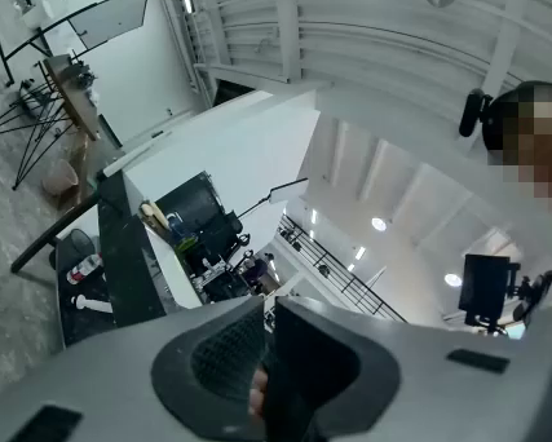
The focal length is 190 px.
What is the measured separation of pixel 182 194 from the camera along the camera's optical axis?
171.6 cm

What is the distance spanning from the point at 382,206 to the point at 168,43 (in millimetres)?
7279

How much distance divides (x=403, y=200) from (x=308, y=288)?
12.608ft

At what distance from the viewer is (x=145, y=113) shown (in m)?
3.462

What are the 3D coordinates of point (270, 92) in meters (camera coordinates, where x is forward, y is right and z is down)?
(2.166, -0.056, -1.629)

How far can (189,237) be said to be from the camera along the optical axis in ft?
3.508

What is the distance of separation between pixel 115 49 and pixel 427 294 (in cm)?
988.8

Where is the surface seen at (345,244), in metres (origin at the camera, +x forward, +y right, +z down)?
(6.409, 2.333, 0.825)

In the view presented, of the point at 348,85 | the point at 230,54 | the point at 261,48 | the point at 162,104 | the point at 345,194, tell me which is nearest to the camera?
the point at 348,85

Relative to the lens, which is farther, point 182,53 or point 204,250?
point 182,53

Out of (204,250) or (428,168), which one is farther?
(428,168)

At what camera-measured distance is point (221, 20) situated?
205.0 centimetres

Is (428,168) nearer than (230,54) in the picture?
No

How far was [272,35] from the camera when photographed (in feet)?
5.808

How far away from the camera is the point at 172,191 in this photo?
1642 mm

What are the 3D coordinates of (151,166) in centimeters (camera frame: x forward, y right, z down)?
(132.2, -96.8, -41.3)

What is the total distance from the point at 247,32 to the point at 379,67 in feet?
6.409

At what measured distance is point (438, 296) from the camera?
5068 mm

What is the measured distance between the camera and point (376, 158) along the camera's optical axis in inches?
196.95

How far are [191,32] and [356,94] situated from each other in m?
3.613

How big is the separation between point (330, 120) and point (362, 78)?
163.88 inches

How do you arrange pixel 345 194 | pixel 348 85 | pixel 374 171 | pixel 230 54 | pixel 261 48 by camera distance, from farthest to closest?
pixel 345 194, pixel 374 171, pixel 230 54, pixel 261 48, pixel 348 85

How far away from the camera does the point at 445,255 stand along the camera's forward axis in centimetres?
476.9
